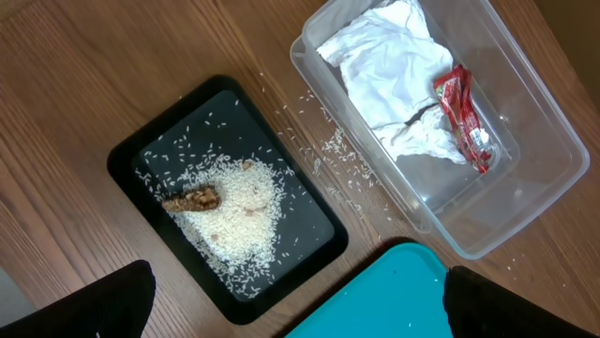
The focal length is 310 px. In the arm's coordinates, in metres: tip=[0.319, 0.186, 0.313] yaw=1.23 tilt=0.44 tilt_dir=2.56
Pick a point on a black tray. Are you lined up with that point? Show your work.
Black tray: pixel (217, 103)
Going straight down, the gripper lands at: (275, 188)
Offset right in the image ≈ -0.075 m
Offset up in the image ≈ 0.110 m
Image right, in the arm's axes = (cos(yaw), sin(yaw)) = (cos(1.23), sin(1.23)) = (0.334, 0.942)
Image up, in the arm's axes = (-sin(yaw), cos(yaw)) = (-0.942, 0.334)
Move = offset right × image right + offset up × image up = -0.075 × (0.334, 0.942) + 0.110 × (-0.942, 0.334) = (-0.129, -0.034) m
Goal = tip + move = (0.319, 0.186) + (-0.129, -0.034) = (0.190, 0.152) m
Distance to move = √((-0.129)² + (-0.034)²) = 0.133 m
Lined up (within 0.02 m)? 0.133 ≥ 0.02, so no
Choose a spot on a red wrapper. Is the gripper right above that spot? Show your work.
Red wrapper: pixel (453, 84)
Going straight down, the gripper lands at: (275, 188)
Offset right in the image ≈ 0.221 m
Offset up in the image ≈ 0.135 m
Image right, in the arm's axes = (cos(yaw), sin(yaw)) = (cos(1.23), sin(1.23)) = (0.334, 0.942)
Image up, in the arm's axes = (-sin(yaw), cos(yaw)) = (-0.942, 0.334)
Move = offset right × image right + offset up × image up = 0.221 × (0.334, 0.942) + 0.135 × (-0.942, 0.334) = (-0.053, 0.253) m
Goal = tip + move = (0.319, 0.186) + (-0.053, 0.253) = (0.266, 0.439) m
Distance to move = √((-0.053)² + 0.253²) = 0.258 m
Lined up (within 0.02 m)? 0.258 ≥ 0.02, so no
